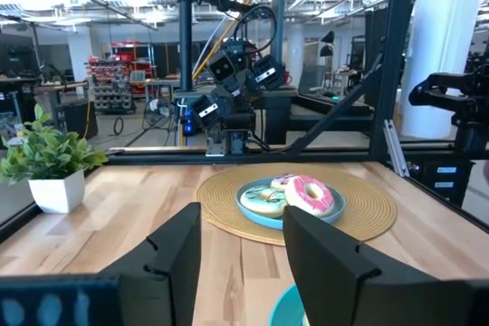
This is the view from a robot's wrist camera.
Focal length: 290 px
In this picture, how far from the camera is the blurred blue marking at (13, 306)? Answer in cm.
It's 3.5 centimetres away.

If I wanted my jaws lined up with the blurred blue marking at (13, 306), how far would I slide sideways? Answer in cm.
3.5 centimetres to the left, approximately.

